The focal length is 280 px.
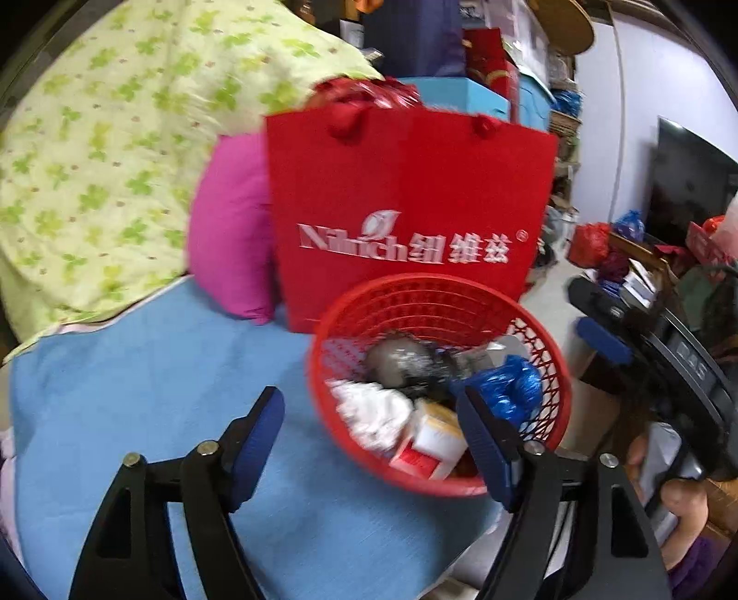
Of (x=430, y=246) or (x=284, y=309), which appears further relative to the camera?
(x=284, y=309)

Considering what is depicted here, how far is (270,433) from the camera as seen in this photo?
100mm

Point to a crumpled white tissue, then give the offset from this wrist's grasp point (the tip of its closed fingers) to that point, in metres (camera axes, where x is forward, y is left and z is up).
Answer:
[374,411], offset (0.097, -0.006, -0.045)

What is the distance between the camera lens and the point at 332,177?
10.53 inches

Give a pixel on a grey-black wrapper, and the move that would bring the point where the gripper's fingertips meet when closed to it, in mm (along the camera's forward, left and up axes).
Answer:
[397, 360], offset (121, -27, -5)

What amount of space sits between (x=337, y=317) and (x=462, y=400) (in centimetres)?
17.2

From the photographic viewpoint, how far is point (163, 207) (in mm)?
699

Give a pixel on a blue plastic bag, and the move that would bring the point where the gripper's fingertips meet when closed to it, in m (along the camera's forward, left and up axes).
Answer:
(508, 383), offset (0.095, -0.125, -0.026)

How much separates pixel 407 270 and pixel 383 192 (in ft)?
0.32

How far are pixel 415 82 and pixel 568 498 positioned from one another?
0.69 metres

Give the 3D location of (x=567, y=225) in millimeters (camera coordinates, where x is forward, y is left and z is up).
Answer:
(1389, -1259, 572)

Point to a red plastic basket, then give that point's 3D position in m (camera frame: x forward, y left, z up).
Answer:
(438, 300), at (0.328, -0.084, 0.018)

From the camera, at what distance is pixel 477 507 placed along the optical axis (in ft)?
0.74

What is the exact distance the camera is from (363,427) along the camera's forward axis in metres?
0.22

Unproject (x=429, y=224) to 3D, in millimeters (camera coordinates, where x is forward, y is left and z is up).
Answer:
(283, -65, 96)

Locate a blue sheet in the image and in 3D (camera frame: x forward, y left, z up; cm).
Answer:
[139,393], at (34.1, 37.6, -12.7)

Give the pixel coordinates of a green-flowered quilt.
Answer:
(92,162)

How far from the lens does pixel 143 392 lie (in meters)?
0.34

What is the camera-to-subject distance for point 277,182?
292mm

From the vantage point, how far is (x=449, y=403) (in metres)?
0.23

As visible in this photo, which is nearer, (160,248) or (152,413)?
(152,413)

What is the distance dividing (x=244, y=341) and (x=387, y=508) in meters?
0.33

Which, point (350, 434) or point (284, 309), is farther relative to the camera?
point (284, 309)
